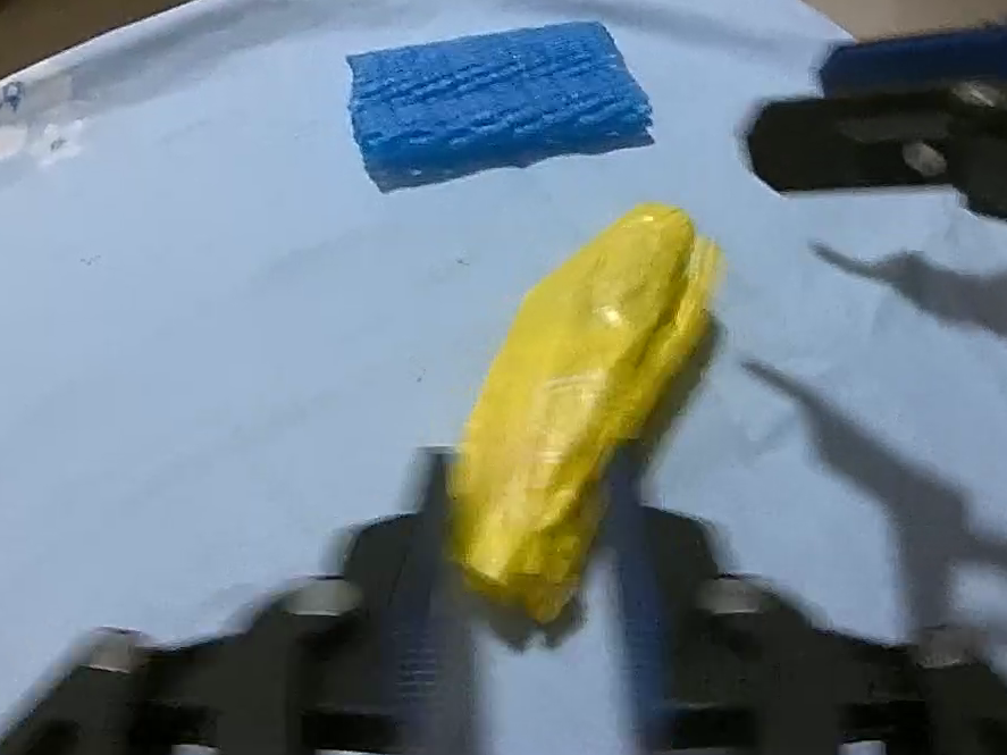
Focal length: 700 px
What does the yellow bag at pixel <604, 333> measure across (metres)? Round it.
0.03 metres
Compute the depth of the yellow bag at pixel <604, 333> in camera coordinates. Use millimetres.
134 millimetres
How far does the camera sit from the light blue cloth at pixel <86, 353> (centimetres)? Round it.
15 centimetres
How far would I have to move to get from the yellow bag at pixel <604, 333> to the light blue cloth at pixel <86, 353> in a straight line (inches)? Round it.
5 inches
